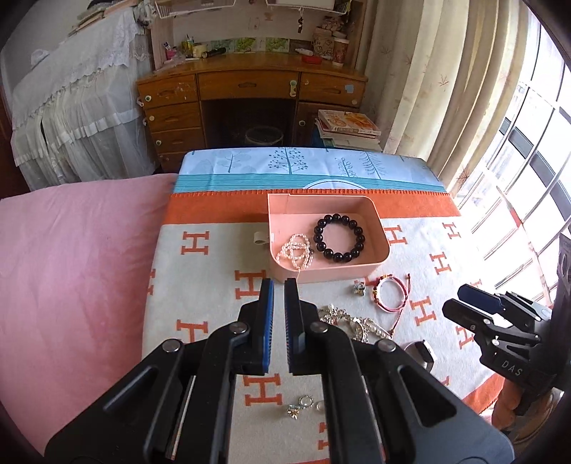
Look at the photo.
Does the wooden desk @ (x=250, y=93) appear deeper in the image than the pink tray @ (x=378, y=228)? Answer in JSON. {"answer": true}
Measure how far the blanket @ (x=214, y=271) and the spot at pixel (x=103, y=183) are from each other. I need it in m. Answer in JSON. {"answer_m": 0.641}
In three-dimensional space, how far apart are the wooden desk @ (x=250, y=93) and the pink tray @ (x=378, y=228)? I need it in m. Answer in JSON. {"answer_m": 0.948}
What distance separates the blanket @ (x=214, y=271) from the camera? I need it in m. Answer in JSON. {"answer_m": 0.313}
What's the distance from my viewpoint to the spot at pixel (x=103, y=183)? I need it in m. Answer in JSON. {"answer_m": 0.589}
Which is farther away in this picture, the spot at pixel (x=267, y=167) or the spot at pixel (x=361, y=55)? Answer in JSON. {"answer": "spot at pixel (x=361, y=55)"}
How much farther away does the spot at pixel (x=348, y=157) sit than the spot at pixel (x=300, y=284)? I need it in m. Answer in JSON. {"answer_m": 0.196}
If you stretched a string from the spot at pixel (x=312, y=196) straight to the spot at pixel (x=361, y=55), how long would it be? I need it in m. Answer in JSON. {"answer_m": 1.124}
